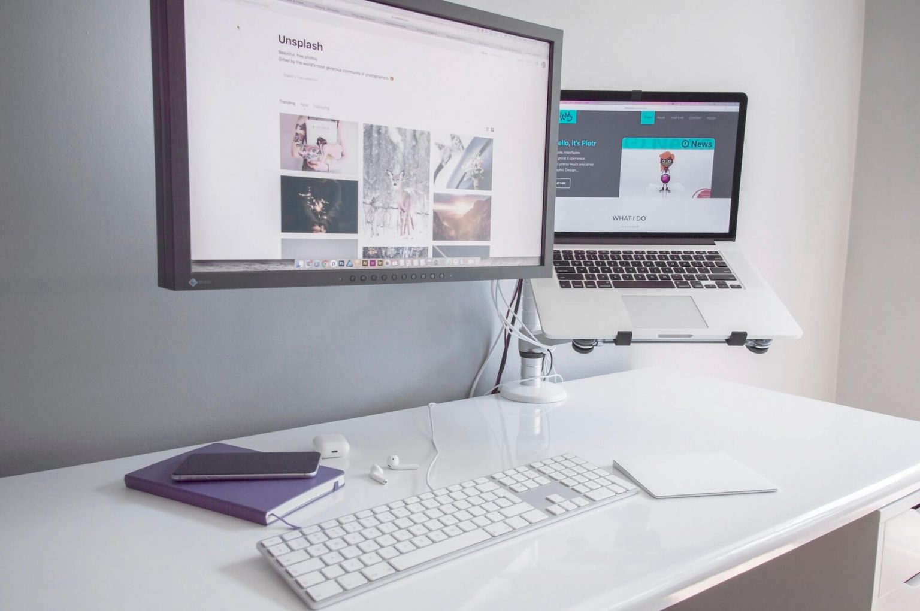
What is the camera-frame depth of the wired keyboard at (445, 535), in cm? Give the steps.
Opposite edges: (282, 575), (615, 475)
Real span across the line of sight ≈ 29.5 cm
Span in pixels = √((615 − 282)² + (575 − 475)²) = 348 px
Focal length ≈ 630 px
Depth = focal length × real span / span in pixels = 630 × 29.5 / 348 = 53.4 cm
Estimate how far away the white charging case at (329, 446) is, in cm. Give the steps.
Opposite edges: (313, 446), (349, 446)
Real span across the line of sight ≈ 4.4 cm
Span in pixels = 349 − 313 = 36 px
Depth = focal length × real span / span in pixels = 630 × 4.4 / 36 = 77.0 cm
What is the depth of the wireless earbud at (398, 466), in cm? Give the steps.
Opposite edges: (386, 460), (419, 467)
Real span across the line of sight ≈ 3.8 cm
Span in pixels = √((419 − 386)² + (467 − 460)²) = 34 px
Depth = focal length × real span / span in pixels = 630 × 3.8 / 34 = 70.4 cm
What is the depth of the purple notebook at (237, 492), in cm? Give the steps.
Opposite edges: (124, 481), (344, 473)
Real span across the line of sight ≈ 21.4 cm
Span in pixels = √((344 − 124)² + (481 − 473)²) = 220 px
Depth = focal length × real span / span in pixels = 630 × 21.4 / 220 = 61.3 cm
